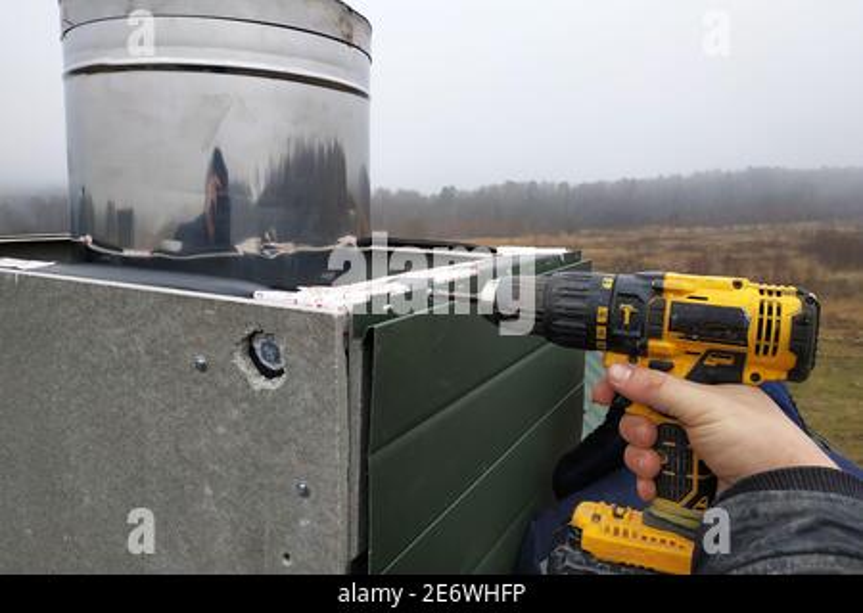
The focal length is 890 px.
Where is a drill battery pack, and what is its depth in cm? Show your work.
Location: (618, 544)
Edges: (560, 543), (691, 550)
Span in the image = sqrt((691 - 560)**2 + (550 - 543)**2) = 131 px
True span ~ 9.3 cm
Depth = focal length * true span / span in the image = 890 * 9.3 / 131 = 63.2 cm
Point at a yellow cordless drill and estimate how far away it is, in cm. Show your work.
Location: (677, 349)
Edges: (643, 567), (677, 276)
Span in the image = sqrt((677 - 643)**2 + (567 - 276)**2) = 293 px
True span ~ 18.9 cm
Depth = focal length * true span / span in the image = 890 * 18.9 / 293 = 57.4 cm
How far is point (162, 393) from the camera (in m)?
0.494
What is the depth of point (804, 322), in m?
0.544
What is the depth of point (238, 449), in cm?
47.9
